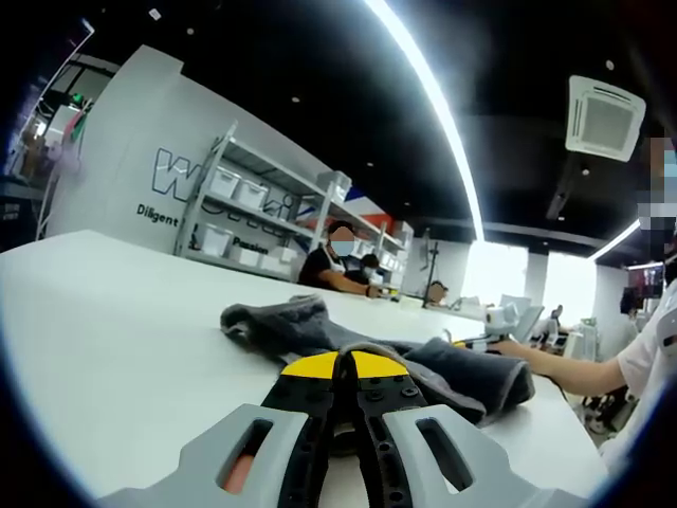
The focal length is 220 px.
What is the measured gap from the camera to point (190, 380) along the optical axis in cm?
12.6

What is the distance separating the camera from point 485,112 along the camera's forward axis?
71.99 inches

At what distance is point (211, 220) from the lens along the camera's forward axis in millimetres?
2328

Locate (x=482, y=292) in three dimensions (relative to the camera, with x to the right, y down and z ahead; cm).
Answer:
(358.7, 98.3, 489.4)

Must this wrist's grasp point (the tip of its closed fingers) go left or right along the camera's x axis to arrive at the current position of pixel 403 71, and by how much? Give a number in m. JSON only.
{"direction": "right", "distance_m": 0.612}

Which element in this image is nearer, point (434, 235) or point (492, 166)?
point (492, 166)

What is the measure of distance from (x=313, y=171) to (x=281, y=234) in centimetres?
119.7

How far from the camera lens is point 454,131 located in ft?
6.358

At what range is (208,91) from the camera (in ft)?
6.174

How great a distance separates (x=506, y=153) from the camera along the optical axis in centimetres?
232.9

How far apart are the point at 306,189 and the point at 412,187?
2.218m

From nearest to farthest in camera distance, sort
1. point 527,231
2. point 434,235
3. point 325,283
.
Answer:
point 325,283
point 527,231
point 434,235

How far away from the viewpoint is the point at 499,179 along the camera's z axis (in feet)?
9.688

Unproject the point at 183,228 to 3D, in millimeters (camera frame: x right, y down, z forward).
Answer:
(-1747, -286, 2007)

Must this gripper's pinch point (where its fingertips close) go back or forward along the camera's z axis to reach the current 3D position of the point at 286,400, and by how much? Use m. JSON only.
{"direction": "back", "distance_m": 0.051}

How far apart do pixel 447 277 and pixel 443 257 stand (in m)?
0.594

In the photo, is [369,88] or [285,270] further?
[285,270]

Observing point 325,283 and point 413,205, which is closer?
point 325,283

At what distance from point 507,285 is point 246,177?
5.982 meters

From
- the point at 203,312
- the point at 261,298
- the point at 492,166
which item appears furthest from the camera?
the point at 492,166

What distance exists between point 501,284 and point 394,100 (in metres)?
4.976

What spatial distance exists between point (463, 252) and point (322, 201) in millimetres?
4357

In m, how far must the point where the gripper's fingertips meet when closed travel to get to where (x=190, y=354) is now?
0.157

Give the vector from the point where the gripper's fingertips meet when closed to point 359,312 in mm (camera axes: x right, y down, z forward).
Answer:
(63, 167, 691)

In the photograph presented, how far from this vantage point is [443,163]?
3.073 m

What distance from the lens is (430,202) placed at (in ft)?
14.880

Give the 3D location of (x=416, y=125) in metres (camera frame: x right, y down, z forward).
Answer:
(0.941, -1.648, 2.431)
